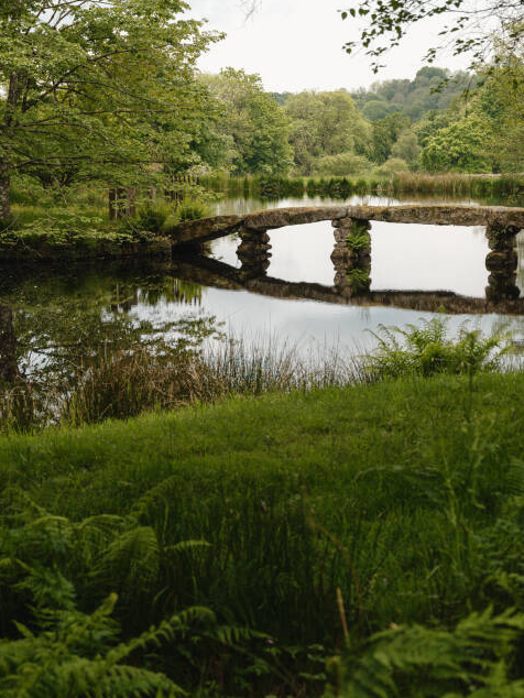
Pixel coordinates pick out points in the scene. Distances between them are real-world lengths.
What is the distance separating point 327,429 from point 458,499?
1.85m

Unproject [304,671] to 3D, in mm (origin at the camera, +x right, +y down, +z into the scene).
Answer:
(142, 1041, 2274)

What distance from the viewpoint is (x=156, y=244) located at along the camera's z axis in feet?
73.0

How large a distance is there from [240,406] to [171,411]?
131 centimetres

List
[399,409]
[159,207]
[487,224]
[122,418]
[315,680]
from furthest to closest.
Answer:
[159,207] > [487,224] > [122,418] > [399,409] > [315,680]

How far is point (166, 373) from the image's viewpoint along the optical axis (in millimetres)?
9576

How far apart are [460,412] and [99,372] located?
18.6ft

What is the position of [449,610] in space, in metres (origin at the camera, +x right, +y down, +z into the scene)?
(0.62, 0.85, 2.24)

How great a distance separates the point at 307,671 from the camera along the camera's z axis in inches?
89.0

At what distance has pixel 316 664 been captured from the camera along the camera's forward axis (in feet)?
7.53

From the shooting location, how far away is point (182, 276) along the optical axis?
20.1 m

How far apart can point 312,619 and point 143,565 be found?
0.66m

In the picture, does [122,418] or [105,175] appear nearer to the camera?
[122,418]

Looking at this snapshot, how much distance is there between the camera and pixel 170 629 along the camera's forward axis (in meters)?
2.12

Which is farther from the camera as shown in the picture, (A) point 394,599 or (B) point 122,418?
(B) point 122,418

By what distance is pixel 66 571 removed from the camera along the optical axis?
266 cm

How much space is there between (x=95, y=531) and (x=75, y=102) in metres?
18.1

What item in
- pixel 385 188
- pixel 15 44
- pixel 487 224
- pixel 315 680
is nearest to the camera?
pixel 315 680

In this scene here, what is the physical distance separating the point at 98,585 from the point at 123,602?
0.13m

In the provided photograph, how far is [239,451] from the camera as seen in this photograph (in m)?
4.44

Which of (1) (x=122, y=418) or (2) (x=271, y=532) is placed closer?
(2) (x=271, y=532)

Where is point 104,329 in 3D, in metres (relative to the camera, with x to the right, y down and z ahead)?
(-3.06, -0.40, 13.15)

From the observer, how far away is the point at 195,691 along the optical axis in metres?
2.23
